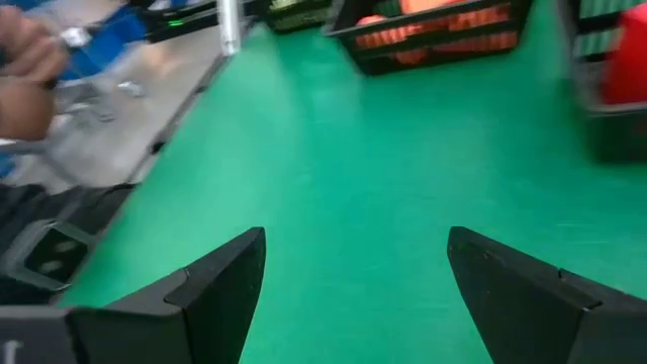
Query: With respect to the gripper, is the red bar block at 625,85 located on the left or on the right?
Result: right
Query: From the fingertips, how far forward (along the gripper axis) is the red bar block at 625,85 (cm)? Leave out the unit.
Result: 7.9
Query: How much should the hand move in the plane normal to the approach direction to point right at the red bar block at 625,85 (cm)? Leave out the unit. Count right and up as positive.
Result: 14.4, 4.5
